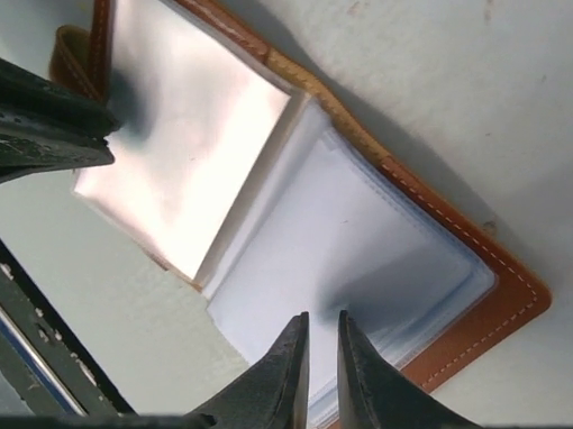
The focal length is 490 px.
**How far do the fingertips need to slide left or right to match up with the card holder @ column 447, row 291?**
right: 3.5 cm

